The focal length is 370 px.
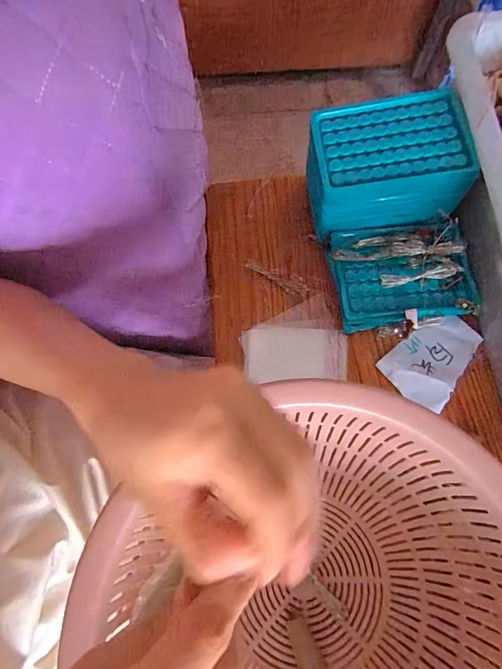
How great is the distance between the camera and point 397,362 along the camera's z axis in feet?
1.19

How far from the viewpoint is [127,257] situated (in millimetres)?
311

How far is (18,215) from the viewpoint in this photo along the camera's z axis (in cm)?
26.3

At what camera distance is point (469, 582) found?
26.6cm

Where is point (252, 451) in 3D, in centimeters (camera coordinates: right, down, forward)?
(0.1, 4.1, 13.2)

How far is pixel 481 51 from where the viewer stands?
1.066 ft

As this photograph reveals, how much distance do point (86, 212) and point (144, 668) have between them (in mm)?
255

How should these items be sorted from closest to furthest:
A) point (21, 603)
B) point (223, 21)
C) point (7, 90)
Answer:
point (7, 90) → point (21, 603) → point (223, 21)

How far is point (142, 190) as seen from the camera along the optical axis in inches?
9.96

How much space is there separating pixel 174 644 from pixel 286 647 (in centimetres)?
22.2

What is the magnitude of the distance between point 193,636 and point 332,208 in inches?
12.59

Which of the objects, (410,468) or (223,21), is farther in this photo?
(223,21)

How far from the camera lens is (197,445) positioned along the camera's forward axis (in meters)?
0.13

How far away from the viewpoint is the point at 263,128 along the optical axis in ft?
3.66

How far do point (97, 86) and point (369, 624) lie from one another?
0.41 metres

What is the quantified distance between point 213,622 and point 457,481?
192 mm

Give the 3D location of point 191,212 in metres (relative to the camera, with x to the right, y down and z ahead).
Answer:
(-0.052, -0.106, 0.326)

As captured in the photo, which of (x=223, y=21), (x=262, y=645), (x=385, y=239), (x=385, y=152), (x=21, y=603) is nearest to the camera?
(x=21, y=603)

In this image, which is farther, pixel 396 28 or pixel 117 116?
pixel 396 28

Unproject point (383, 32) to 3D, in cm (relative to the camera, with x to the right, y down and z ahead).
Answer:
(38.8, -88.8, 110.1)

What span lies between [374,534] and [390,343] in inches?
6.75

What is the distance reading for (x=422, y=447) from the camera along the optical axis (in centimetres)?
25.2

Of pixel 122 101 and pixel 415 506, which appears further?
pixel 415 506
